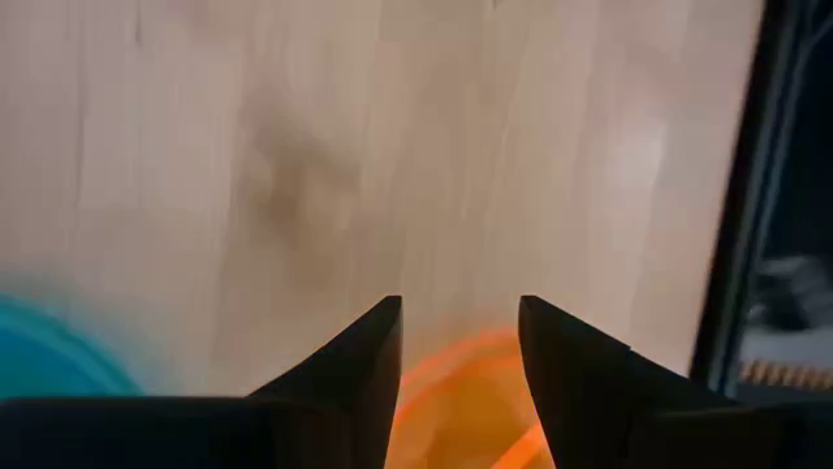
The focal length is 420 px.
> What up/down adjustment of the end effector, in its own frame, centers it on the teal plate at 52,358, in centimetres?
Down 3.2 centimetres
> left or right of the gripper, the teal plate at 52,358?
Left
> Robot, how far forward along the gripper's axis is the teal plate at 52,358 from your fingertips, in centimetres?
2.3 centimetres
